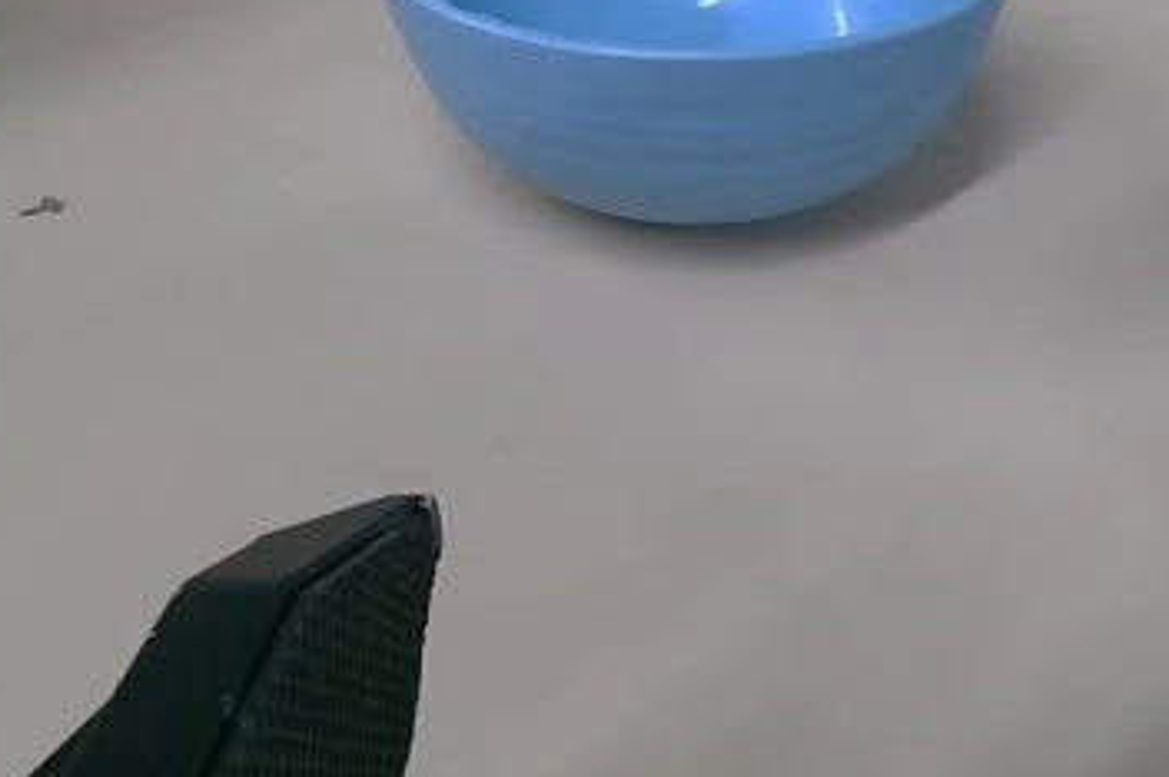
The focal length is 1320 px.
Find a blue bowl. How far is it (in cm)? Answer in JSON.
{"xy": [689, 14], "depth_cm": 31.1}
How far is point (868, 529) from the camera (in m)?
0.212
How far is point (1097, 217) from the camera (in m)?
0.281
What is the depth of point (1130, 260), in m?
0.270
